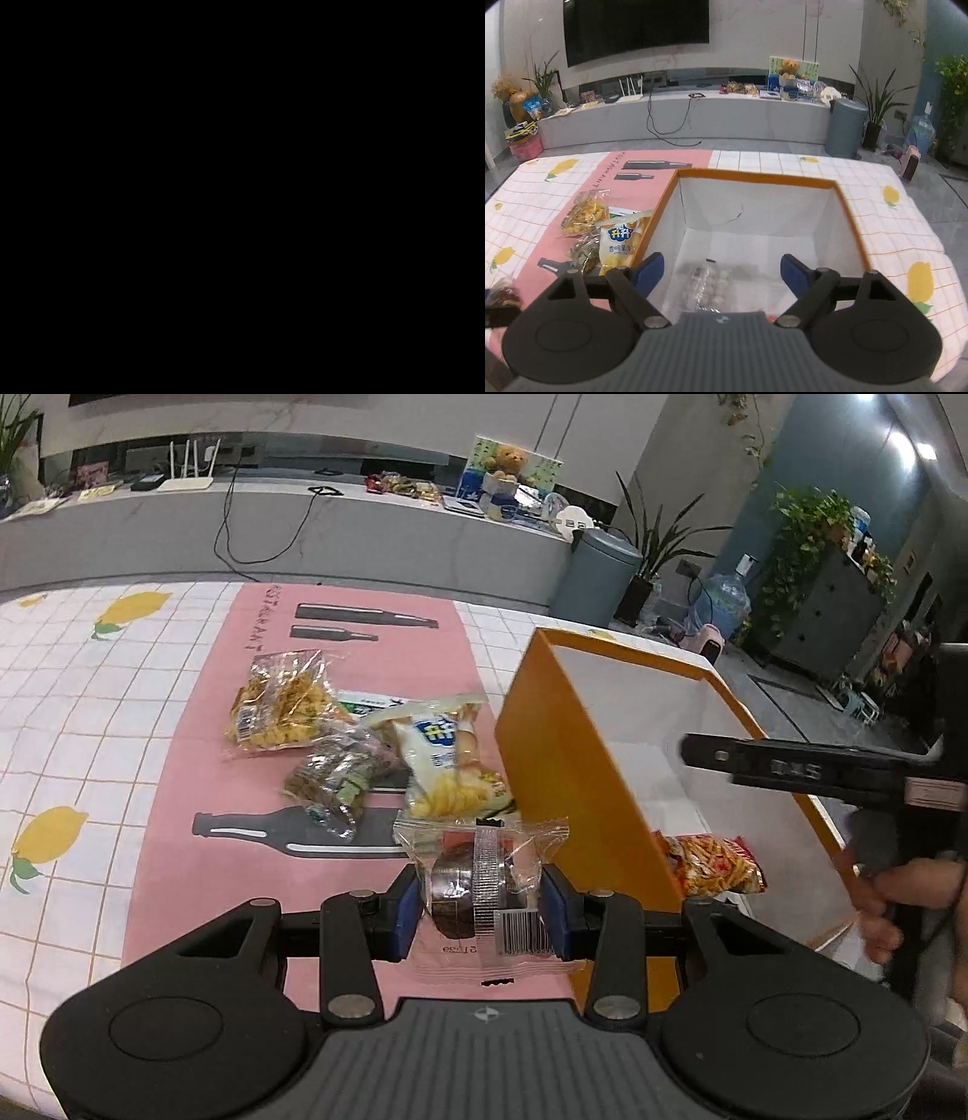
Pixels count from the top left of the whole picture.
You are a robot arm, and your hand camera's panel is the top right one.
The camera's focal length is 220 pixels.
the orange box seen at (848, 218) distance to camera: 227 millimeters
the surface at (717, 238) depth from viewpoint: 348 millimeters
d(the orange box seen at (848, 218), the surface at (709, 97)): 1427 millimeters
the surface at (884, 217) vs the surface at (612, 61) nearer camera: the surface at (884, 217)
